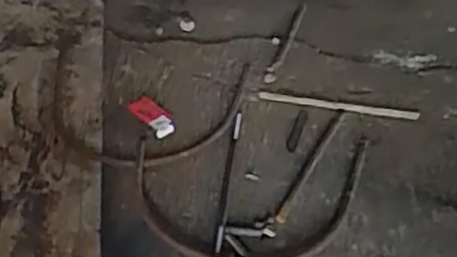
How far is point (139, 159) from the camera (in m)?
1.03
